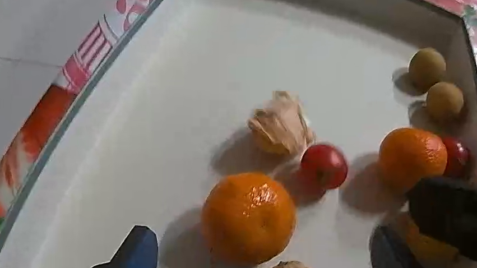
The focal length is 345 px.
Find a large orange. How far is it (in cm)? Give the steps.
Location: (248, 216)
Edges: (200, 218), (296, 218)
Size in the image = 296 − 200 = 96 px
Actual size ≈ 3.8 cm
Distance from the camera = focal length × actual size / size in the image = 345 × 3.8 / 96 = 13.7 cm
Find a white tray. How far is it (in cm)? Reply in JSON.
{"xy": [273, 28], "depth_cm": 23.4}
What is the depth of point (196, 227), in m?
0.155
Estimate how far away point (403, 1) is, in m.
0.231
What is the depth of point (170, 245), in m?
0.149
